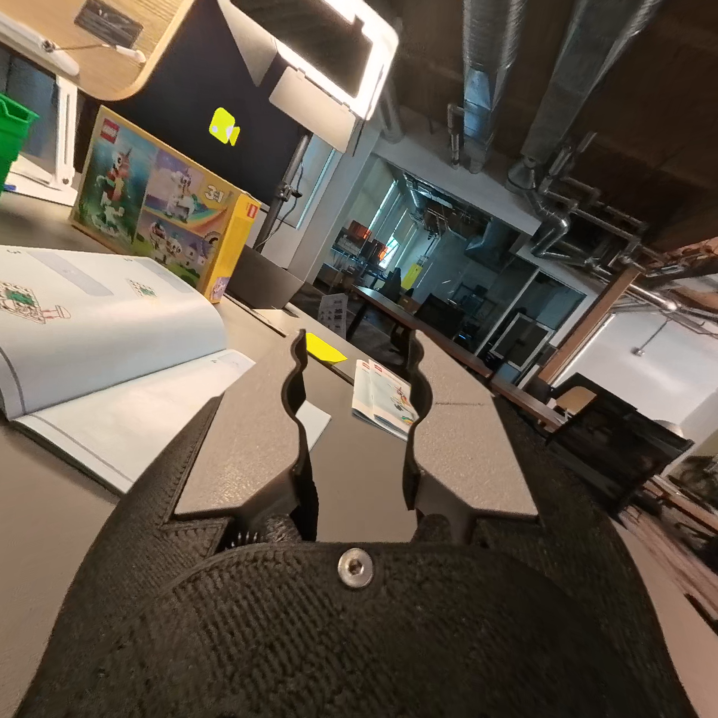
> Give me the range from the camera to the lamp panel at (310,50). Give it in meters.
Looks like 0.381 meters.
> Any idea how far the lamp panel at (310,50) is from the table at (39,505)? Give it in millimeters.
Looks like 524 millimeters.
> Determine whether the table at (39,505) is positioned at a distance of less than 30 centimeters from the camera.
Yes.
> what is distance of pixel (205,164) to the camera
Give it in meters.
Somewhere near 1.673 meters.
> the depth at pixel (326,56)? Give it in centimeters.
It's 38.7 centimeters away.
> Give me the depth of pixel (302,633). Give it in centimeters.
4.3 centimeters, roughly.
